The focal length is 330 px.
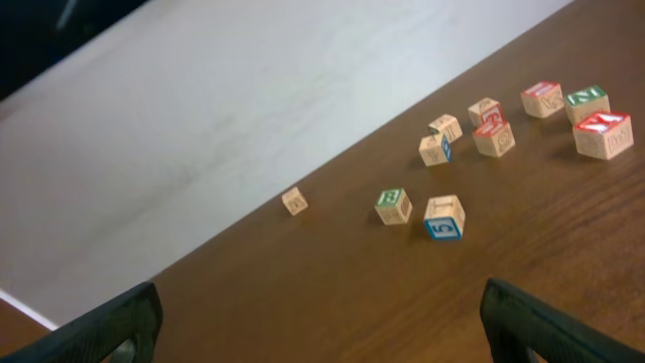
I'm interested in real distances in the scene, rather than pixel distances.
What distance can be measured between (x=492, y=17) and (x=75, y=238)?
87.9 centimetres

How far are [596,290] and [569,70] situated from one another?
367mm

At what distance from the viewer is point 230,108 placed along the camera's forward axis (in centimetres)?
57.1

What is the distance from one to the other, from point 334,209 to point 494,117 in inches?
10.01

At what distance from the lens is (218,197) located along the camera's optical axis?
24.56 inches

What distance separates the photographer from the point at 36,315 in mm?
625

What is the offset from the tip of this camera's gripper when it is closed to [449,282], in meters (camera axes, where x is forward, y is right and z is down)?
(0.196, 0.114, 0.056)

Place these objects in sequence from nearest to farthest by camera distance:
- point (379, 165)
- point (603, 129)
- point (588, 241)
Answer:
point (588, 241), point (603, 129), point (379, 165)

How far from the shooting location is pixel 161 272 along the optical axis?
649 mm

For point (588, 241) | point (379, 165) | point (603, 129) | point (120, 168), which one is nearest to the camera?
point (588, 241)

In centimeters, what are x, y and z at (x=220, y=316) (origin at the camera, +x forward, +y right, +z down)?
(43.1, -13.6, 17.7)

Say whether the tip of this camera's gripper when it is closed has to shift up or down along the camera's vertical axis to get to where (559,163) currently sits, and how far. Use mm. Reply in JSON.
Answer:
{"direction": "up", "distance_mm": 53}

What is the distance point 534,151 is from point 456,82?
1.001 ft

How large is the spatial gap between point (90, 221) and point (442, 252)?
0.601 m

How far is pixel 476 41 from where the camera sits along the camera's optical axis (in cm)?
62.5

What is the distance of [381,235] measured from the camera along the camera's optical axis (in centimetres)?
39.1

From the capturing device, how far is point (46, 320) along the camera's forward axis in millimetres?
634

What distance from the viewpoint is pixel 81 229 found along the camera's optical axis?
588mm

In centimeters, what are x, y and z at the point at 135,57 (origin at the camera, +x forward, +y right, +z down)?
(51.3, -29.7, -19.7)

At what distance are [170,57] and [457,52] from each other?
0.515 metres

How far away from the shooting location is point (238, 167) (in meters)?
0.612

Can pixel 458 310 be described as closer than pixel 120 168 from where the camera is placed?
Yes

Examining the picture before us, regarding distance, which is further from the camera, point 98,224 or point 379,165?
point 98,224

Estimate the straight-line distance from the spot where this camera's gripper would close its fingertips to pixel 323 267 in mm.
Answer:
315

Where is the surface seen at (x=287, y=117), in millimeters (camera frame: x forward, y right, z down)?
(598, -65, -118)

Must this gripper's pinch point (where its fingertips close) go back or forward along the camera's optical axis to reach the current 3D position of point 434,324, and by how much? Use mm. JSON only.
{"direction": "forward", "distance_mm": 172}

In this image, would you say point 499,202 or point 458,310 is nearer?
point 458,310
